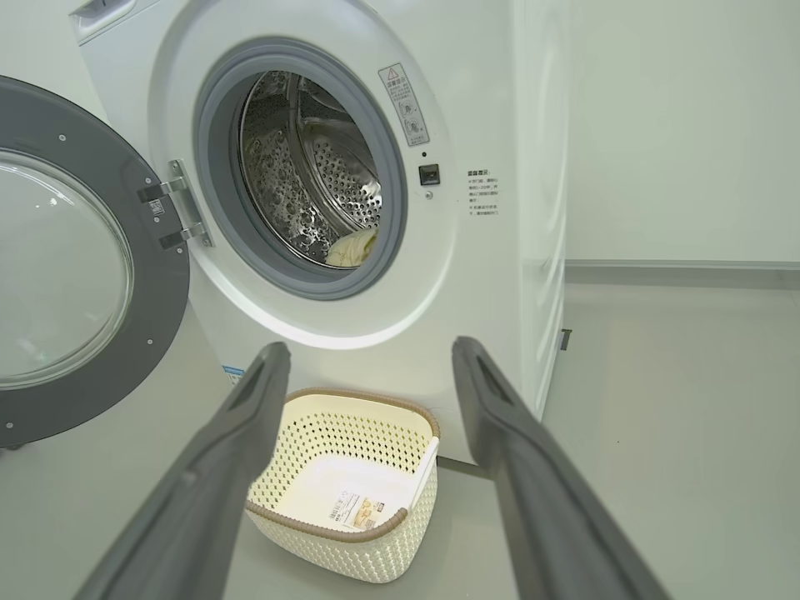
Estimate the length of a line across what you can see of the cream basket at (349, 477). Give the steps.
True size ~ 23.5 cm
Edge pixels: (316, 563), (382, 397)
Size in the image = sqrt((382 - 316)**2 + (563 - 397)**2) = 179 px
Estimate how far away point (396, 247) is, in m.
0.507
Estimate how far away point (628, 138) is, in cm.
86.3
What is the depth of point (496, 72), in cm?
34.6
